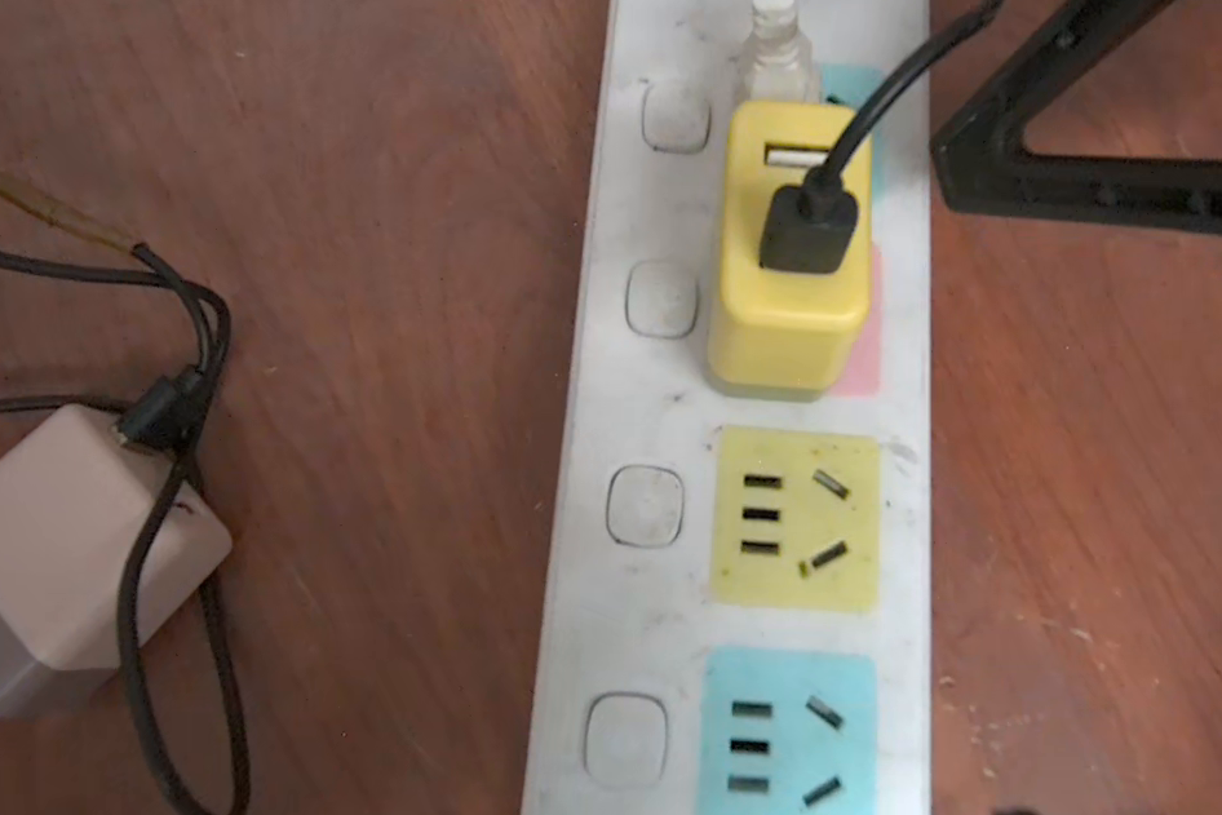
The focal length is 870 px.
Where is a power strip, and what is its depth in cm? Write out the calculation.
Position in the image: (643, 616)
Edges: (557, 497), (932, 500)
Apparent size = sqrt((932 - 557)**2 + (500 - 497)**2) = 375 px
Real size ~ 7.7 cm
Distance from the camera = focal length * real size / apparent size = 870 * 7.7 / 375 = 17.9 cm
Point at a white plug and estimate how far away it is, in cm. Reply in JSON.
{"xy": [776, 39], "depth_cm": 17.4}
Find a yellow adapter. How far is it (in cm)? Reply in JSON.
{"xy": [789, 279], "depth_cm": 15.6}
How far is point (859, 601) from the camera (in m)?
0.173
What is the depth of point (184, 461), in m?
0.189
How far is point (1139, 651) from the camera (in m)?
0.204
